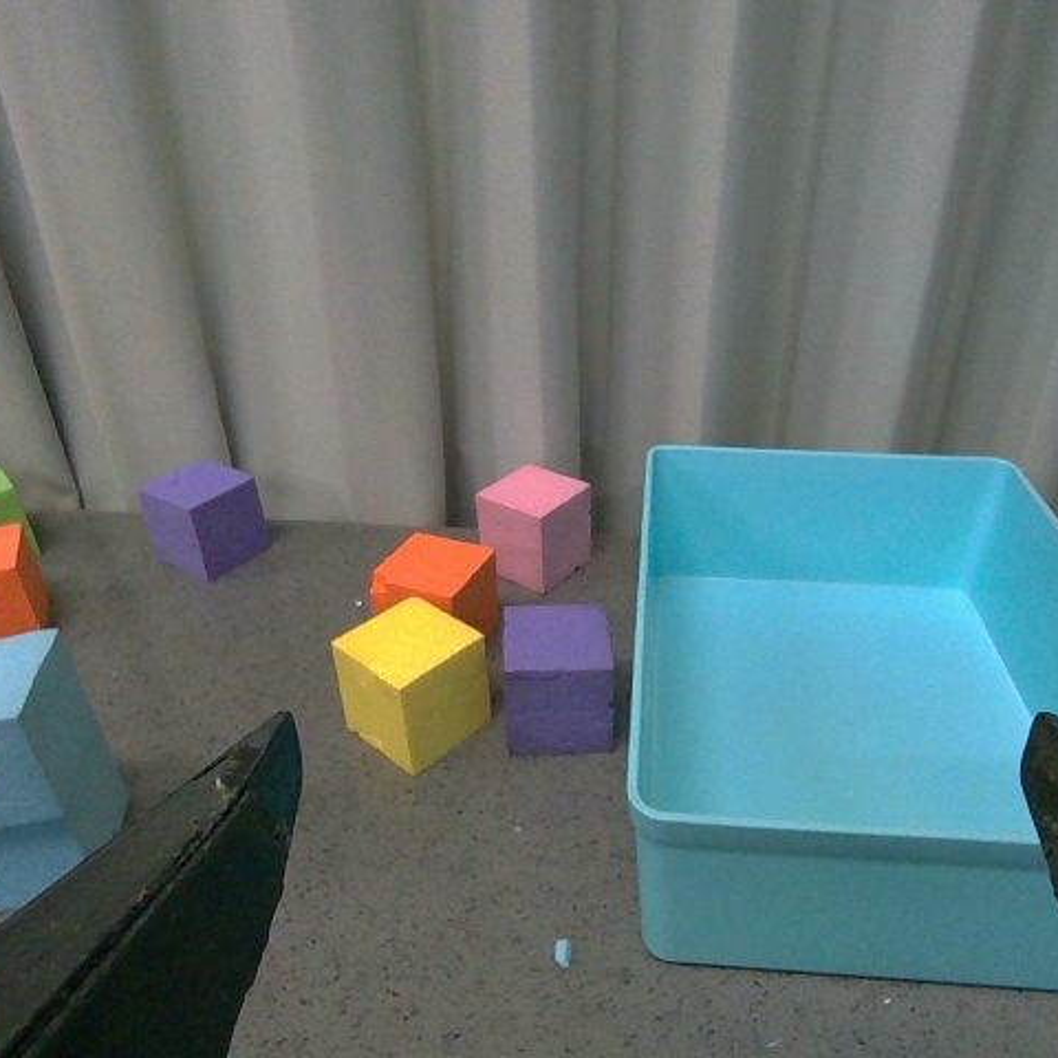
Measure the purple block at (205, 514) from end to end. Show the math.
True size ≈ 8.9 cm
Opposite edges: (186, 465), (228, 572)
Size in the image = √((228 − 186)² + (572 − 465)²) = 115 px
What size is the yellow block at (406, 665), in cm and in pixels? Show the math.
True size ≈ 8.4 cm
Opposite edges: (377, 615), (453, 747)
Size in the image = √((453 − 377)² + (747 − 615)²) = 152 px
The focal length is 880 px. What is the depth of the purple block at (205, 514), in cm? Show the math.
Depth = focal length × true size / size in the image = 880 × 8.9 / 115 = 68.1 cm
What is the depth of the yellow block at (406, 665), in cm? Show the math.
Depth = focal length × true size / size in the image = 880 × 8.4 / 152 = 48.6 cm
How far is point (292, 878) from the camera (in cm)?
41.7
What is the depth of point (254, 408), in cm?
69.9
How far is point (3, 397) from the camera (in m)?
0.675
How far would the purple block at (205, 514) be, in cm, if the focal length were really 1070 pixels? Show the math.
Depth = focal length × true size / size in the image = 1070 × 8.9 / 115 = 82.8 cm
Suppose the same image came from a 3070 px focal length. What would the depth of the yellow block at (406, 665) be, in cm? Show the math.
Depth = focal length × true size / size in the image = 3070 × 8.4 / 152 = 169.7 cm
